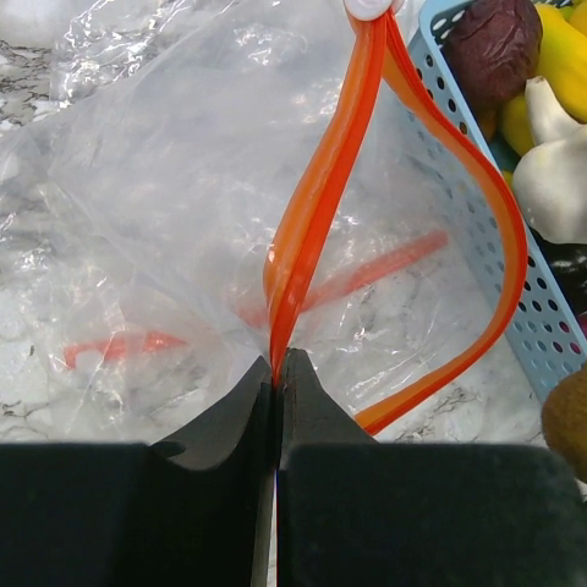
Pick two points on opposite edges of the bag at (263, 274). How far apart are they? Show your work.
Physical span ≈ 25.9 cm
Edges: (141, 71), (340, 402)
Apparent span = sqrt((340 - 141)^2 + (402 - 71)^2) = 386 px
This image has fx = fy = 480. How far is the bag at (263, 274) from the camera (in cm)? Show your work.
Distance = focal length * physical span / apparent span = 480 * 25.9 / 386 = 32.2 cm
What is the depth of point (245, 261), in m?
0.321
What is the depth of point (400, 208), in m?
0.346
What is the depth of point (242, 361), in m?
0.315
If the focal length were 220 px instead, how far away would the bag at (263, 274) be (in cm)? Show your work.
Distance = focal length * physical span / apparent span = 220 * 25.9 / 386 = 14.8 cm
